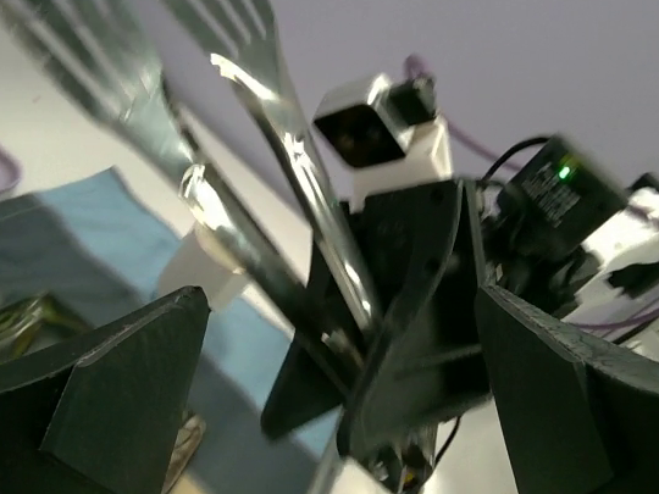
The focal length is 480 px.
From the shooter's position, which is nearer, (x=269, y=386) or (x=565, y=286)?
(x=565, y=286)

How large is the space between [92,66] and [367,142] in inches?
5.45

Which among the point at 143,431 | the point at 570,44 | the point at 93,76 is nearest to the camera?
the point at 143,431

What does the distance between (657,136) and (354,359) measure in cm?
68.8

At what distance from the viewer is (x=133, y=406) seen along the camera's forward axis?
0.337 ft

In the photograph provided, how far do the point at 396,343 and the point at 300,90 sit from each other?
0.70 m

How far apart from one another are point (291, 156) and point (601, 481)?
0.387 feet

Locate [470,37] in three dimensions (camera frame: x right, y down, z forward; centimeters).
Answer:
(21.2, -31.6, 70.1)

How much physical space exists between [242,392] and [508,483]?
1.531 feet

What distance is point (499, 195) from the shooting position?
0.28 m

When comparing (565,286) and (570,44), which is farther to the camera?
(570,44)

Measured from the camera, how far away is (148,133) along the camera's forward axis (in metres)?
0.16

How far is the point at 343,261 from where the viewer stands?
18.1 cm

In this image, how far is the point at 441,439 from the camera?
2.219 feet

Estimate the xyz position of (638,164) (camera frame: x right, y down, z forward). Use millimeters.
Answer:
(464, -125, 684)

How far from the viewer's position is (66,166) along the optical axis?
0.57 m

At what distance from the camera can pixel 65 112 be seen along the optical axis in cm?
64.2

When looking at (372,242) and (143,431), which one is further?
(372,242)

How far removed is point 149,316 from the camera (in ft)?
0.37

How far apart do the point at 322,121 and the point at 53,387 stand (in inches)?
7.91

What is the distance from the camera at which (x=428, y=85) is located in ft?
0.79

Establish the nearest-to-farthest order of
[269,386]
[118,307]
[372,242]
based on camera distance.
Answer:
[372,242] → [118,307] → [269,386]

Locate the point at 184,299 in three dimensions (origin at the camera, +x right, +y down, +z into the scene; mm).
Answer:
(-39, 14, 132)
